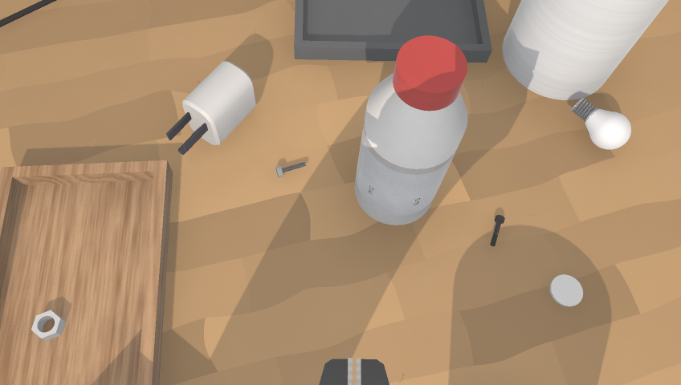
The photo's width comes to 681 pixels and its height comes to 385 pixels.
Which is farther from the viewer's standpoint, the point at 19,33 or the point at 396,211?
the point at 19,33

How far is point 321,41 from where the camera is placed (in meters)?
0.371

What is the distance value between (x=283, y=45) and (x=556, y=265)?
22.8 cm

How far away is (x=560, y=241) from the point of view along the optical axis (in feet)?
1.084

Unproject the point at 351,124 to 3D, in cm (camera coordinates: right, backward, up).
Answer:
(0.7, -35.9, 4.4)

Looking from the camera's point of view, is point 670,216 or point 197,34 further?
point 197,34

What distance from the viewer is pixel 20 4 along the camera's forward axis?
390mm

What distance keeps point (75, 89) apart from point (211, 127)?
0.356 ft

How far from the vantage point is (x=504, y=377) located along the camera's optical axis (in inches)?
11.61

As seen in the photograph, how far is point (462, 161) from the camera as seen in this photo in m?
0.351

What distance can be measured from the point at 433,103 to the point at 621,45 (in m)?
0.166

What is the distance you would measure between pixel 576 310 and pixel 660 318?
0.048 metres

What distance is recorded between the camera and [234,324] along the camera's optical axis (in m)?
0.301

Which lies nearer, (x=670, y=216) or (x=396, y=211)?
(x=396, y=211)

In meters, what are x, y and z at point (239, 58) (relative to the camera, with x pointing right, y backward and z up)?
(-0.069, -0.378, 0.092)

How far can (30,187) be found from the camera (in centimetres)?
32.7

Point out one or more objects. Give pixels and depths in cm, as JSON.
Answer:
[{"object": "bottle", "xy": [411, 131], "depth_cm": 24.7}, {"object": "coin", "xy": [566, 290], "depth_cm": 31.5}, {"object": "nut", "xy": [42, 321], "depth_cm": 29.0}, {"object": "tray", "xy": [83, 272], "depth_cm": 30.6}, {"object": "bulb", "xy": [603, 125], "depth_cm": 34.3}, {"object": "bolt", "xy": [288, 168], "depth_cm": 33.8}]

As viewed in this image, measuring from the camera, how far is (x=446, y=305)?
1.018 ft
